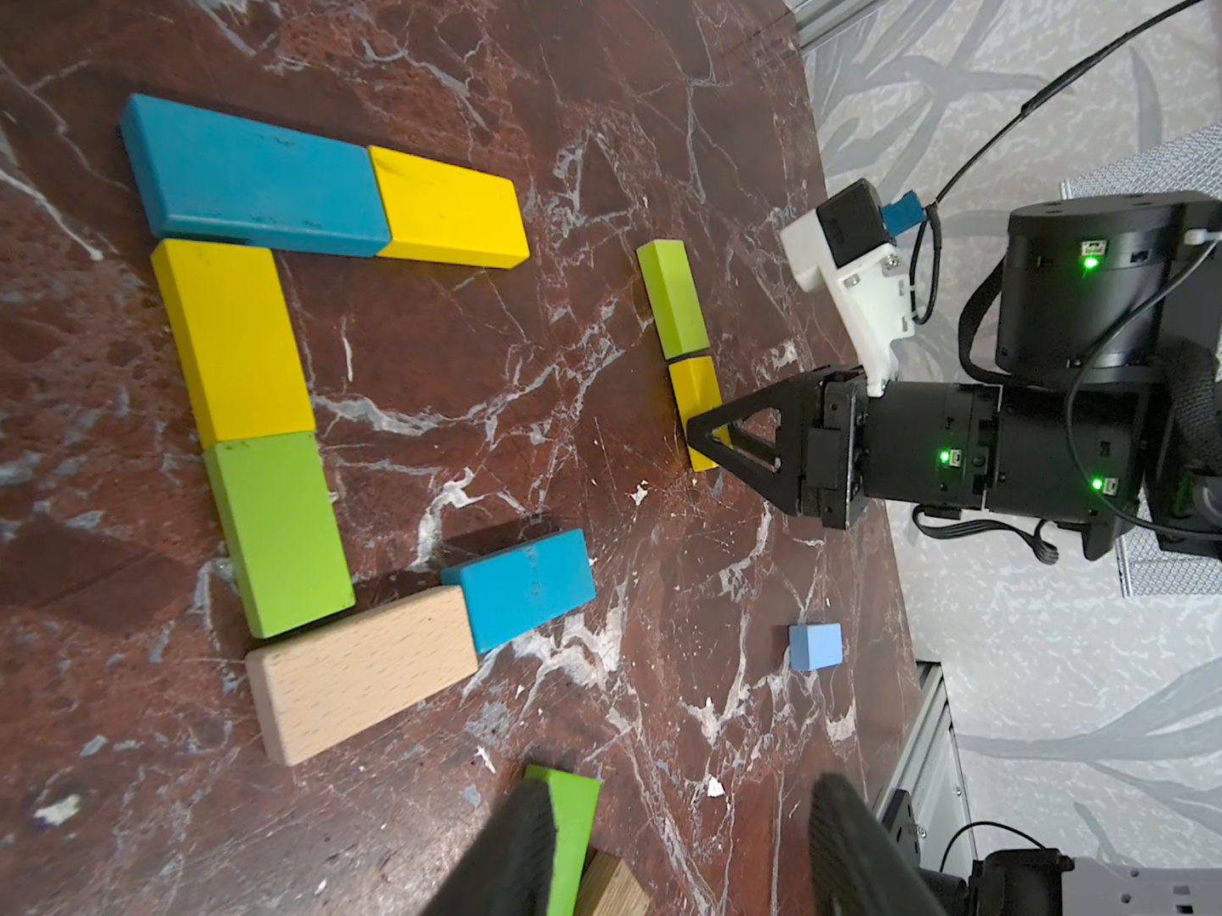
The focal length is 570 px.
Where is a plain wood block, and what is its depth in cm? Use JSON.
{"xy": [332, 680], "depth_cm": 16.1}
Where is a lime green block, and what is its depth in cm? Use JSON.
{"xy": [576, 790], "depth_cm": 22.4}
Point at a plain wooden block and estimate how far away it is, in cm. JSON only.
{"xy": [610, 911], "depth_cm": 23.1}
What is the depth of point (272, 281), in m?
0.164
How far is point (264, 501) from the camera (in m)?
0.155
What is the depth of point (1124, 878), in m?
0.365
